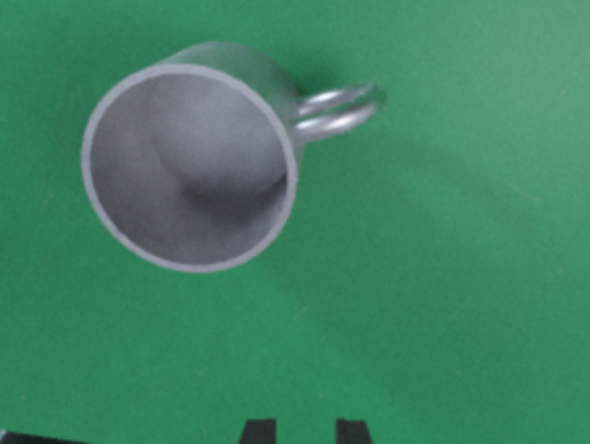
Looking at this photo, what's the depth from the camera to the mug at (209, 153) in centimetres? 28.4 centimeters
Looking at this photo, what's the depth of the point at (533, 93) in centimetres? 26.8 centimeters
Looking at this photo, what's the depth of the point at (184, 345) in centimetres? 33.1 centimeters
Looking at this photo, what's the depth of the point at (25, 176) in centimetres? 29.8 centimeters
